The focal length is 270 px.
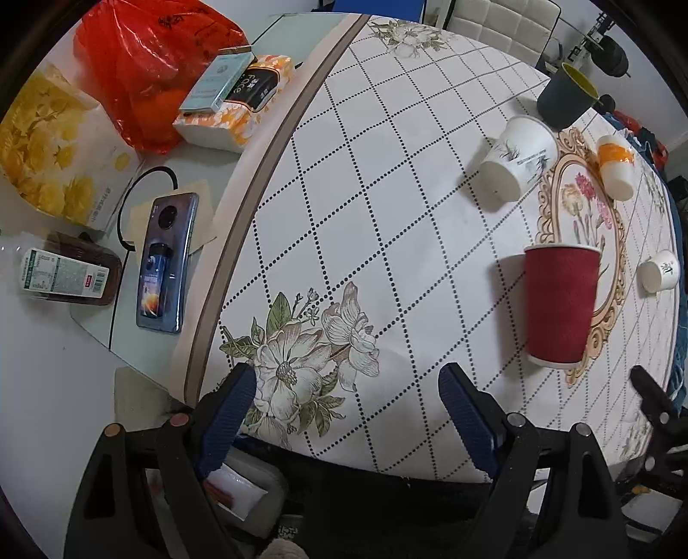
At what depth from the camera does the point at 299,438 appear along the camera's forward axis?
22.9 centimetres

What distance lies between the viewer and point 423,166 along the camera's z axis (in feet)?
0.829

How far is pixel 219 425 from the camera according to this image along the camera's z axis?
0.072 m

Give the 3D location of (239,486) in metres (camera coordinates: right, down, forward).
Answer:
(-0.255, 0.467, 0.466)

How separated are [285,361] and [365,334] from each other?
0.079 m

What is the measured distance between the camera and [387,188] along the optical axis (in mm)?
252

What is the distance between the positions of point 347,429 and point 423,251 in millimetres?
186

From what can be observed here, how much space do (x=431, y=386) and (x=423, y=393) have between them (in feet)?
0.035

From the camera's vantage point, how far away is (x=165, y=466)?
0.151 feet

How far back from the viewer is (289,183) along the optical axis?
0.256 metres

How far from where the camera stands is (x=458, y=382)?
0.302 ft

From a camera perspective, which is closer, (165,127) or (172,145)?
(165,127)

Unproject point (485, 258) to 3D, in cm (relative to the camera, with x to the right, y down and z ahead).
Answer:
(14.2, -3.4, 24.2)

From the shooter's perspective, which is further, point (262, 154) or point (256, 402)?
point (262, 154)

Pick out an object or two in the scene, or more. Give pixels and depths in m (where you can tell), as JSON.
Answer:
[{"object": "phone", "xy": [166, 263], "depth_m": 0.243}, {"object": "small white cup", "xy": [661, 272]}, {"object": "orange-banded cup", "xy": [616, 170]}, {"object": "red ribbed paper cup", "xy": [559, 305], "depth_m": 0.175}, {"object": "dark mug", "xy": [563, 101]}, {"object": "white printed cup", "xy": [517, 163], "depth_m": 0.193}]

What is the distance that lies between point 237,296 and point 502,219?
29.2 centimetres

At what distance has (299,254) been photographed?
24.8cm

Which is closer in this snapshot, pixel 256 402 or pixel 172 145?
pixel 256 402
